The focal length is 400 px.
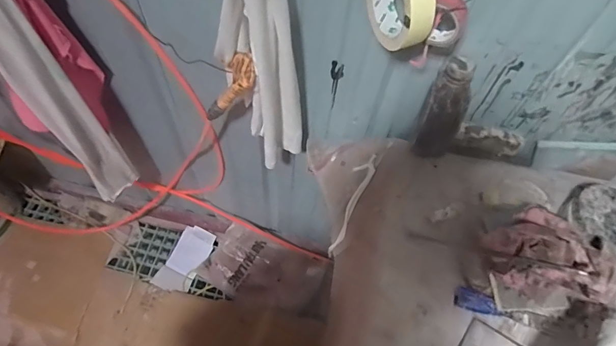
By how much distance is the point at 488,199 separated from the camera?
0.666 m

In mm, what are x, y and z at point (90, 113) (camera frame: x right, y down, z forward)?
(-447, -121, 832)

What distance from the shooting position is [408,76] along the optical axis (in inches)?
26.33

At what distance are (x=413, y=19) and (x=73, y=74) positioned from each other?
611mm

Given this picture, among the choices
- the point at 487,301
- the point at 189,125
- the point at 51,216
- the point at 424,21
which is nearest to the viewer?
the point at 424,21

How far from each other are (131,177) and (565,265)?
3.012 feet

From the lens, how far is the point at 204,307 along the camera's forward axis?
126.8 centimetres

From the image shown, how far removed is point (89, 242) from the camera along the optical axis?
4.310 ft

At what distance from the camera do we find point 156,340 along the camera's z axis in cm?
120.2

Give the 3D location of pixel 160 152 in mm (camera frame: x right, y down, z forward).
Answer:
(-394, -52, 1073)

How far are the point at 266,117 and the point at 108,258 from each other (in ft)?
3.100

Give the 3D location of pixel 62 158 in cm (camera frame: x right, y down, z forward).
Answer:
(-84.2, -4.6, 137.4)

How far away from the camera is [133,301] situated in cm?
124.8

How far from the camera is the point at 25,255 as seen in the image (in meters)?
1.290

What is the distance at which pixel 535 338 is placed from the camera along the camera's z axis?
567mm

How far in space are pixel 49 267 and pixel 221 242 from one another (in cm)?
56.5

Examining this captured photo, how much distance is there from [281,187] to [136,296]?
612 mm

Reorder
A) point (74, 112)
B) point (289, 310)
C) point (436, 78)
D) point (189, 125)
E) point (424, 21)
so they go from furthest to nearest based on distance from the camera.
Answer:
point (289, 310) > point (189, 125) > point (74, 112) > point (436, 78) > point (424, 21)

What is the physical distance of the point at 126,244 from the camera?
1.347 meters

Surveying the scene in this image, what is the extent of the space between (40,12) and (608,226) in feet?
3.019

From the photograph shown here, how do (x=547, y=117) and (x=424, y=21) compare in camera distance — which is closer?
(x=424, y=21)

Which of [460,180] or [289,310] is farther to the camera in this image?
[289,310]

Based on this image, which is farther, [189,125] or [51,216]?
[51,216]
